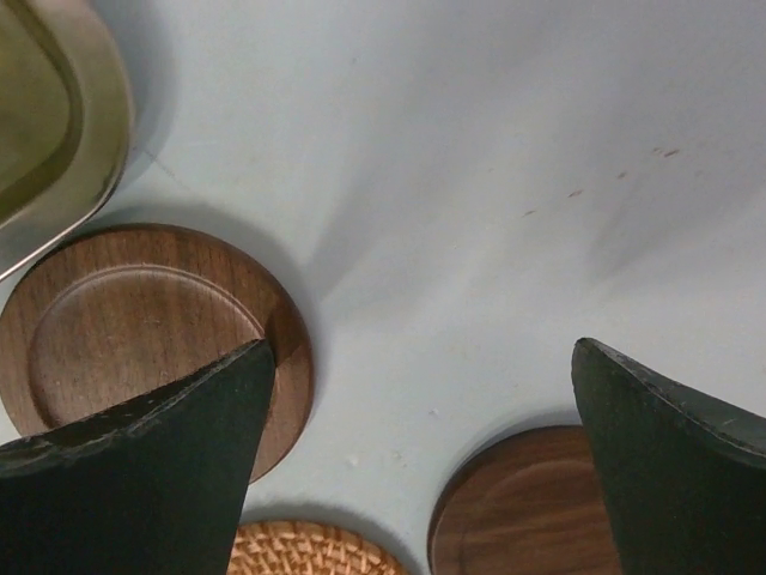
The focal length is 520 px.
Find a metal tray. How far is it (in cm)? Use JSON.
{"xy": [22, 110], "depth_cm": 13.1}
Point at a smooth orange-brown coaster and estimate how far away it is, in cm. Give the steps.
Location: (145, 298)
Endpoints: (2, 311), (312, 372)
Span in pixels = sqrt((312 - 2)^2 + (372 - 311)^2) = 316 px
True span: about 8.8 cm
Distance from the camera = focal length * true span / span in pixels = 520 * 8.8 / 316 = 14.5 cm
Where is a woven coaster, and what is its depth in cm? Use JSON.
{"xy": [283, 548], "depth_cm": 17.5}
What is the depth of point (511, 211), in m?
0.15
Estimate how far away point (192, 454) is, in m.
0.10
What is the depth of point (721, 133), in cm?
15.3
